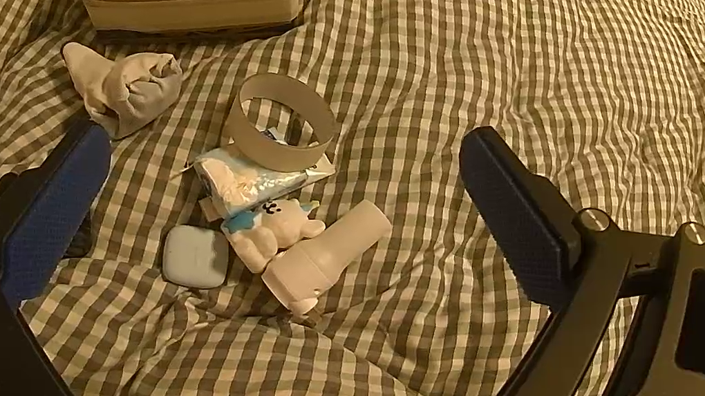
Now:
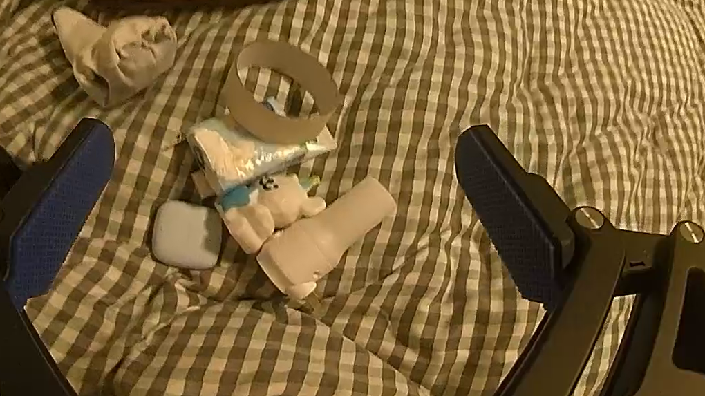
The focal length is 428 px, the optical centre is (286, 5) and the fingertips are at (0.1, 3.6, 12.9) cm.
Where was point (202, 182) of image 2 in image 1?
[209, 208]
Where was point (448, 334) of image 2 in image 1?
[444, 344]
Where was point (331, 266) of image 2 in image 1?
[331, 283]
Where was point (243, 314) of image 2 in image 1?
[250, 329]
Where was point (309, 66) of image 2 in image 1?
[308, 97]
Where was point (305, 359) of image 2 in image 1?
[308, 369]
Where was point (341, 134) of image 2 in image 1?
[339, 161]
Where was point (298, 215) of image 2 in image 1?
[300, 236]
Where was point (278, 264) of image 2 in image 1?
[282, 282]
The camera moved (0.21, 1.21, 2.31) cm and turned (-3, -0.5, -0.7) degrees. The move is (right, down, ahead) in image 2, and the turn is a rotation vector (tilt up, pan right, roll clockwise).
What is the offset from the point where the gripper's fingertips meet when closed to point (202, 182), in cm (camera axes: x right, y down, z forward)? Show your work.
Same point in image 1: (209, 208)
Lens distortion: too large to triangulate
Estimated depth ≈ 30.8 cm
Right of the camera ≈ -6.5 cm
Down from the camera ≈ 13.8 cm
Offset = (right, down, depth) - fingertips = (-6.5, 13.8, 30.8) - (0.1, 3.6, 12.9) = (-6.6, 10.2, 17.9) cm
Would closing now pinch that exact spot? no
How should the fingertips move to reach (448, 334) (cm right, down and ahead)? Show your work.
Same point in image 1: (444, 344)
Lens distortion: too large to triangulate
Estimated depth ≈ 23.7 cm
Right of the camera ≈ 12.5 cm
Down from the camera ≈ 25.1 cm
Offset = (right, down, depth) - fingertips = (12.5, 25.1, 23.7) - (0.1, 3.6, 12.9) = (12.4, 21.5, 10.8) cm
Would closing now pinch that exact spot? no
